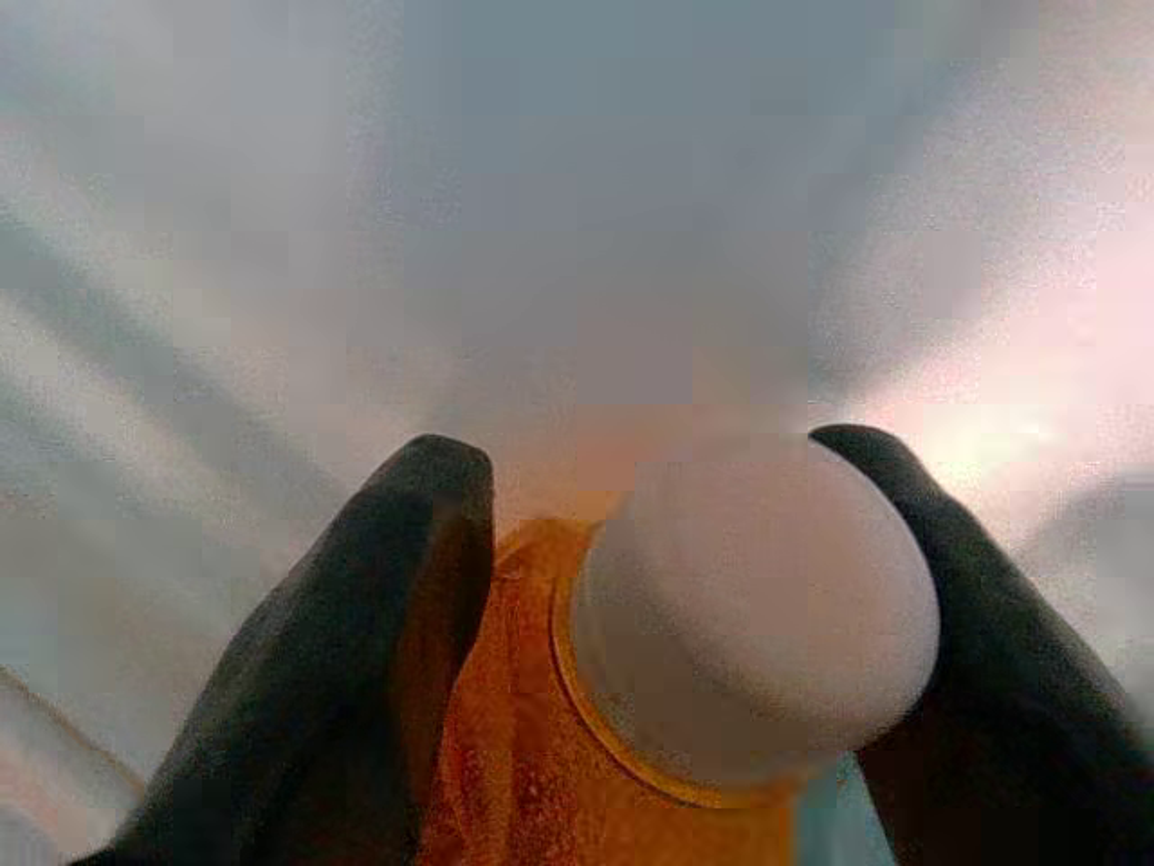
The white cap seen at (758, 605) measures 3 cm across.
From the lens, the orange bottle seen at (540, 794) is about 7 cm away.
